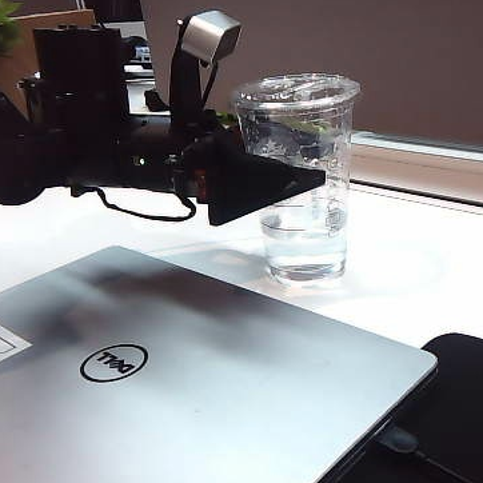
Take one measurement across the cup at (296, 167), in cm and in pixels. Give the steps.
Real span ≈ 15.3 cm
Edges: (296, 75), (296, 283)
Apparent span = 283 − 75 = 208 px
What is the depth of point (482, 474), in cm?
28.7
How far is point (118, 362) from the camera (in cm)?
37.2
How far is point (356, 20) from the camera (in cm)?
74.9
